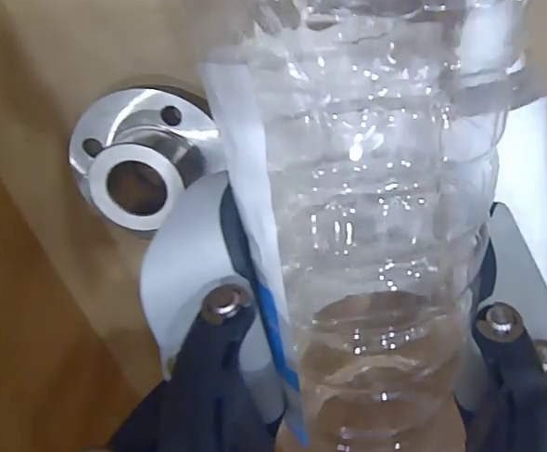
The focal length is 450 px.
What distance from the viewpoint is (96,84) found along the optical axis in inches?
6.40

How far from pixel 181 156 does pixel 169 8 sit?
4.7 centimetres

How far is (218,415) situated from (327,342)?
1.05 inches

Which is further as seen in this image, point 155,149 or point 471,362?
point 155,149

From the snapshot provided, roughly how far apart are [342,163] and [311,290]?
2.6 centimetres

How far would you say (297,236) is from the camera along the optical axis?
85 mm

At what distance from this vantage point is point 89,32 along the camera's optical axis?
0.155 metres

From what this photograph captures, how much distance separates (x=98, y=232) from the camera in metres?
0.191

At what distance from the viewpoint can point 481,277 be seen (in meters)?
0.096

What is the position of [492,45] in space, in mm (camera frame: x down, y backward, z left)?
(-32, -71, -38)

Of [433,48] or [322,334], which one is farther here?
[322,334]

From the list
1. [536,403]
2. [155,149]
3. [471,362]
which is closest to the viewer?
[536,403]

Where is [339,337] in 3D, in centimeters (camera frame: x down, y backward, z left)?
(2.3, -9.1, -1.3)

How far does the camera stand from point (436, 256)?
3.30 inches

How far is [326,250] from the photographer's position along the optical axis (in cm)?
8.4

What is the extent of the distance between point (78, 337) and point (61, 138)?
0.086 meters

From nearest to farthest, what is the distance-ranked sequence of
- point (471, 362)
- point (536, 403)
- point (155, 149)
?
1. point (536, 403)
2. point (471, 362)
3. point (155, 149)

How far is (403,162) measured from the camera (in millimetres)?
77

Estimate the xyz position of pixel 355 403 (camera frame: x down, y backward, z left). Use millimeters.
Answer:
(40, -98, -18)

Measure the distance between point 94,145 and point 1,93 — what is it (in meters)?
0.038

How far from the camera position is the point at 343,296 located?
8.7cm

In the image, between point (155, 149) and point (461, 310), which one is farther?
point (155, 149)
